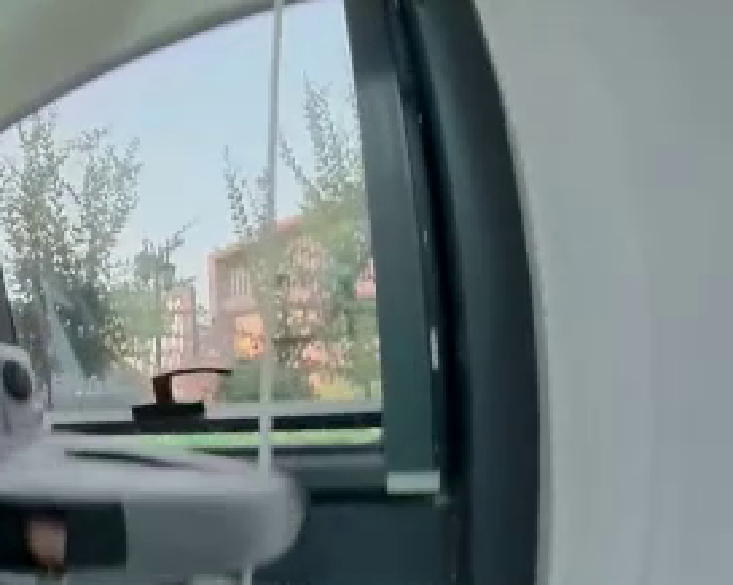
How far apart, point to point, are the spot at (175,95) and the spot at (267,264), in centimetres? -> 27.0
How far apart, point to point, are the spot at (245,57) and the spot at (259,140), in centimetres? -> 11.8
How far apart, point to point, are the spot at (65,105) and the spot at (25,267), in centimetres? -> 26.4
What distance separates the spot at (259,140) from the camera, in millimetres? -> 500
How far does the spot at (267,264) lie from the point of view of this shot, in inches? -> 19.7
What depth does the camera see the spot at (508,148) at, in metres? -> 0.223
